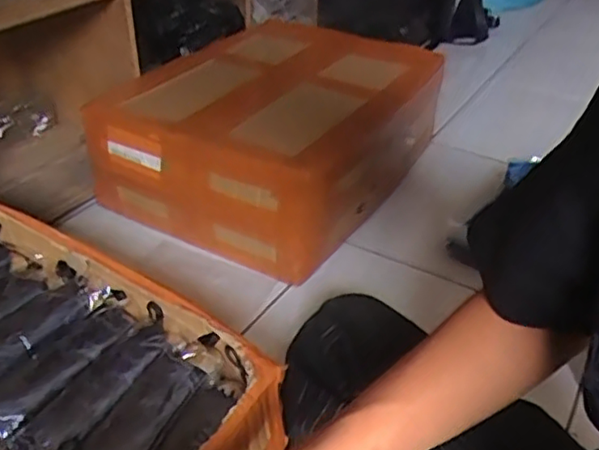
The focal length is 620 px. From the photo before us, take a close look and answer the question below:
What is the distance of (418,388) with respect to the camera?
1.292 feet

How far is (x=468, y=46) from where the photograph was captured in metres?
1.748

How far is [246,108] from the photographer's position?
1.055 metres

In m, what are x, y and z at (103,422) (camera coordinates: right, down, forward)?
(-0.175, 0.175, 0.550)

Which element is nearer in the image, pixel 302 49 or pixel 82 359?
pixel 82 359

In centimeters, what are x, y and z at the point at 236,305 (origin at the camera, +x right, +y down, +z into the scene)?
(-9.0, 11.6, 89.0)

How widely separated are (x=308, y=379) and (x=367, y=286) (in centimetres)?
30.5

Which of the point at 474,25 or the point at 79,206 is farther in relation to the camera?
the point at 474,25

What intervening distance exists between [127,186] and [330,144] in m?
0.330

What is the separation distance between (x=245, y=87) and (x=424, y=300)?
0.480 meters

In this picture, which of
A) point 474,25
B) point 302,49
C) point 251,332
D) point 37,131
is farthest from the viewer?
point 474,25

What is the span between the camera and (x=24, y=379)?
1.925ft

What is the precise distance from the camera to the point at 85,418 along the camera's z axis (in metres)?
0.552

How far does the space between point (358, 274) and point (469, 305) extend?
1.591 feet

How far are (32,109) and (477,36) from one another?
1.236 m

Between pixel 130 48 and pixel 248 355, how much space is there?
0.678 m

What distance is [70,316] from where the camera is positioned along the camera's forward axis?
0.649m

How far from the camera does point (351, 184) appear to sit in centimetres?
87.1

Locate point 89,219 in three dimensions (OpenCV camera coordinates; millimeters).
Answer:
(-343, -9, 1010)

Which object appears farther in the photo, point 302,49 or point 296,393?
point 302,49

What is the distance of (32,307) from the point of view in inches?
25.63

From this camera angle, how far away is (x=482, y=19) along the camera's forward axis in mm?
1758

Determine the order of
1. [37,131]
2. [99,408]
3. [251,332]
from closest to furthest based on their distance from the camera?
[99,408]
[251,332]
[37,131]
